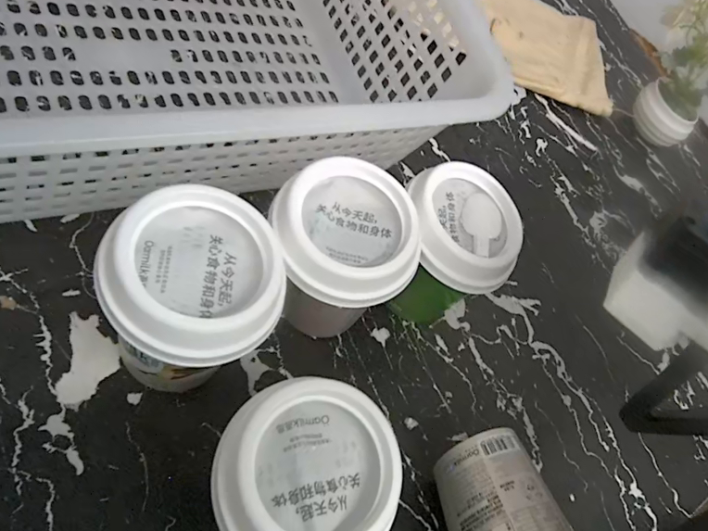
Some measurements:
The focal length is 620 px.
<question>depth from camera for point (83, 243)
Tell me briefly.</question>
<answer>In camera coordinates, point (83, 243) has a depth of 329 millimeters.</answer>
<question>Say the depth of point (519, 83). Tell me briefly.</question>
<answer>The distance from the camera to point (519, 83) is 534 millimeters.</answer>
<question>how far away is point (9, 236) from point (450, 401)
Tell me briefly.</question>
<answer>Taking depth into account, point (450, 401) and point (9, 236) are 232 millimeters apart.</answer>
<question>Is the gap between the camera and point (521, 464) smaller than 600 millimeters? Reply YES or NO.</question>
<answer>YES</answer>
<question>Answer this for the image: point (297, 422) closer to the camera than point (639, 365)? Reply YES or NO.</question>
<answer>YES</answer>
<question>does point (9, 236) exceed 400 millimeters in distance from the camera
Reply YES or NO.</question>
<answer>NO</answer>
<question>I'd like the distance from the camera to point (450, 401). Tell me briefly.</question>
<answer>The camera sees point (450, 401) at a depth of 358 millimeters.</answer>
<question>Work out how far point (83, 243) is from point (639, 365). Tell me briefly.</question>
<answer>Point (83, 243) and point (639, 365) are 360 millimeters apart.</answer>
